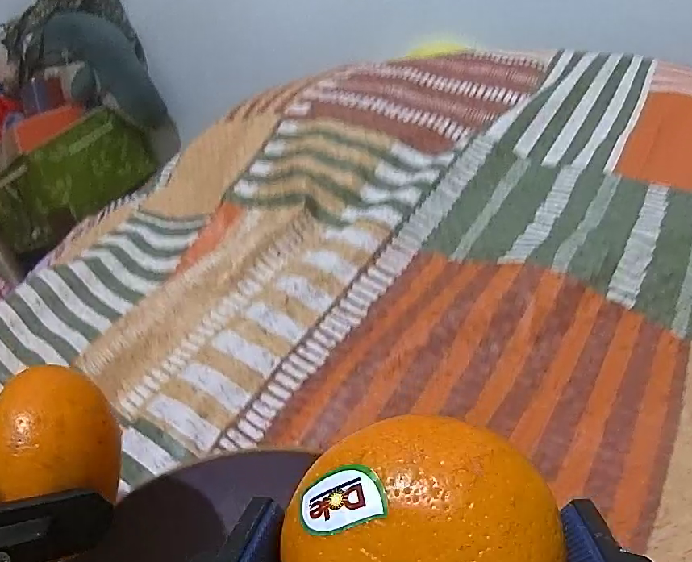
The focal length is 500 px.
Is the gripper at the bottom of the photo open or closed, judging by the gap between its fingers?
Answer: Open, around a fruit
From where the camera stands, is the plain orange at (51, 432) or the Dole sticker at (343, 500) closer?
Answer: Between the plain orange at (51, 432) and the Dole sticker at (343, 500), the one more in the foreground is the Dole sticker.
Give me the depth of the spot at (275, 363). Answer in inches.
Answer: The distance from the camera to the spot at (275, 363) is 10.0 inches.
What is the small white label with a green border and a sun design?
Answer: A Dole fruit sticker
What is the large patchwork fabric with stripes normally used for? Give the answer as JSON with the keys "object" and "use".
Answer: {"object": "patchwork fabric cover", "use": "covering a bed or other furniture"}
